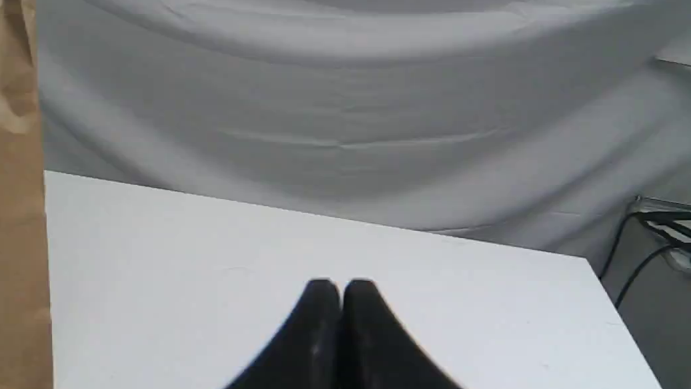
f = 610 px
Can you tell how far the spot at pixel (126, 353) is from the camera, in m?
Roughly 0.446 metres.

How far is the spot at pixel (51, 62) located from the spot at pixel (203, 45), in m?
~0.297 metres

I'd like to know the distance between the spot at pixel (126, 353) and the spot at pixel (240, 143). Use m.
Approximately 0.752 metres.

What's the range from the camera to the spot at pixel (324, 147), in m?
Roughly 1.172 metres from the viewpoint.

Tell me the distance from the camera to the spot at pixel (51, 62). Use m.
About 1.124 metres.

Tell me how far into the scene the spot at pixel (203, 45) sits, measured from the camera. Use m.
Roughly 1.075 metres from the viewpoint.

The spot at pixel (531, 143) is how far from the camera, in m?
It's roughly 1.211 metres from the lens.

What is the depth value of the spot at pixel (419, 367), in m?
I'd say 0.083 metres.

